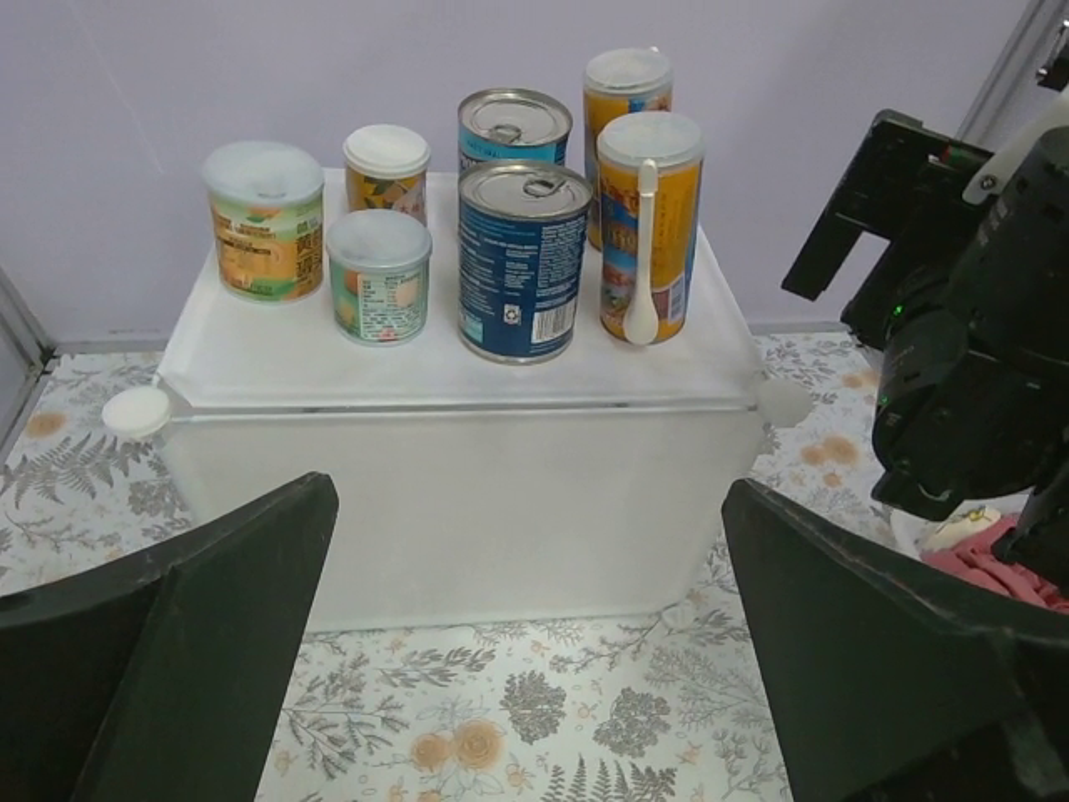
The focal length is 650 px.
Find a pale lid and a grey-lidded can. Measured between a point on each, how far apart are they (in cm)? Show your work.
Pale lid: pixel (379, 151), depth ≈ 49.2 cm
Grey-lidded can: pixel (506, 124), depth ≈ 47.2 cm
Difference in the image plane ≈ 9.8 cm
Depth difference = 49.2 - 47.2 = 2.0 cm
Distance = √(difference in the image plane² + depth difference²) = √(9.8² + 2.0²) = 10.0 cm
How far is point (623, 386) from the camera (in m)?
0.43
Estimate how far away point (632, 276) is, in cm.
43.0
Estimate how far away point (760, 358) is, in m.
0.45
